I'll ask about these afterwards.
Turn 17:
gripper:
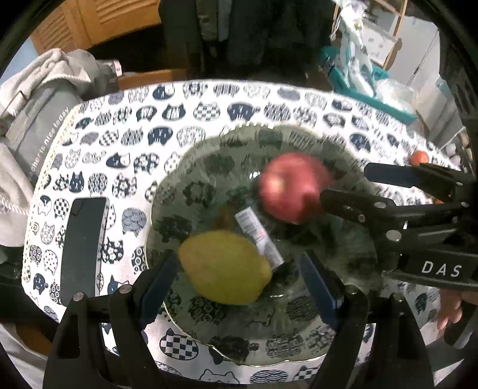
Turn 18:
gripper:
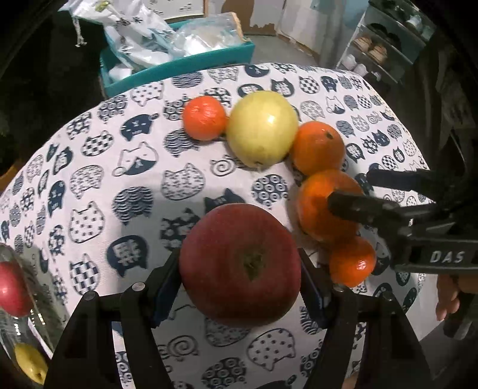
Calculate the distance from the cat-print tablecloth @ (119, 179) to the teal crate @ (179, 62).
27.9 cm
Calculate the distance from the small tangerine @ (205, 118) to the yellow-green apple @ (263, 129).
5.5 cm
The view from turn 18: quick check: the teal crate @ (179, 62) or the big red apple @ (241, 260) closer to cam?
the big red apple
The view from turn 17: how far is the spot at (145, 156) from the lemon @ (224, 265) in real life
19.7 cm
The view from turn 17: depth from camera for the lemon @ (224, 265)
13.0 cm
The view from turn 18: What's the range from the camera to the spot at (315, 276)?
8.0 cm
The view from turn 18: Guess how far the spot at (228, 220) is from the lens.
8.1 cm
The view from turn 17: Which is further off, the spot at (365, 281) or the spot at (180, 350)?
the spot at (365, 281)
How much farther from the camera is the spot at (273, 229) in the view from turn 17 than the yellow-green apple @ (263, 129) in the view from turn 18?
5.8 cm
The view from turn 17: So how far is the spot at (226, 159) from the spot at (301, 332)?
22.9 cm
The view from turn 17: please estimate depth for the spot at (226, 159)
23.7 cm
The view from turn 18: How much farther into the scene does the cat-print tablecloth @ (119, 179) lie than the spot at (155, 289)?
8.3 cm
